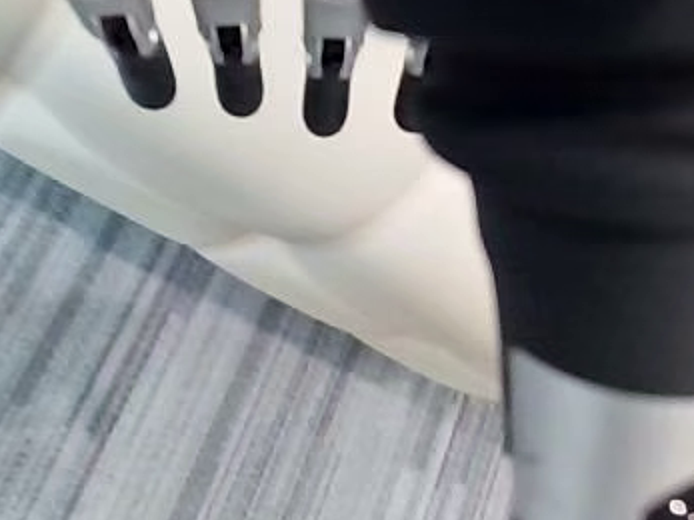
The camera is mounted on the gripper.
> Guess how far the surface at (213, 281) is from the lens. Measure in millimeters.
around 668 mm
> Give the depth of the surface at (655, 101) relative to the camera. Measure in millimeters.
around 57 mm
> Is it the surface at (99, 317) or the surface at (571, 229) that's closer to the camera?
the surface at (571, 229)
